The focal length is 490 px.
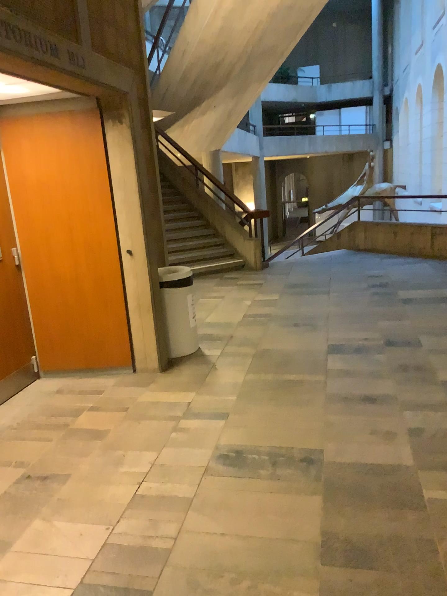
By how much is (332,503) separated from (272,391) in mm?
1229

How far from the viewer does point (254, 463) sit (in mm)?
2586

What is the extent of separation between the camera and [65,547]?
2.09 m

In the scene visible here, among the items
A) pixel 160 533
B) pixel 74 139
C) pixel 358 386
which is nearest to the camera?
pixel 160 533

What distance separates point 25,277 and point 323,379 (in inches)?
94.5

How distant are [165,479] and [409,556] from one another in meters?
1.19

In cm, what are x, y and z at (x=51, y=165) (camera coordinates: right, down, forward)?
(-127, -93, 365)

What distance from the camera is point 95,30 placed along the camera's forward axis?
3.73m

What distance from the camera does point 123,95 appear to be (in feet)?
11.1

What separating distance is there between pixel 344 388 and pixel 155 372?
1473mm

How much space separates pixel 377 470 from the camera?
96.0 inches

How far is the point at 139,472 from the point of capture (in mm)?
2592

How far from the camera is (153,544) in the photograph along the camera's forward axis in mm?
2068

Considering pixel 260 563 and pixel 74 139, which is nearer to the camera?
pixel 260 563

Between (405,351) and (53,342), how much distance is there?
2803 mm

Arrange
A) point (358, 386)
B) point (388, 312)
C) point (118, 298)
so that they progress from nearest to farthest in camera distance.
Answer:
point (358, 386) → point (118, 298) → point (388, 312)

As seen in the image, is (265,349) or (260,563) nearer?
(260,563)

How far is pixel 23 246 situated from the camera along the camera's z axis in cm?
380

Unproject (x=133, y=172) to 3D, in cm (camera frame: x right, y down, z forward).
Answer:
(-66, -87, 361)

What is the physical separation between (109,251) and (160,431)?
1.47 m

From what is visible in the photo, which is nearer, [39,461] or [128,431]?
[39,461]

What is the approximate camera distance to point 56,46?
2.62m

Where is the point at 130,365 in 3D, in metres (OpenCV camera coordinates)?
(-0.74, 0.60, 3.98)
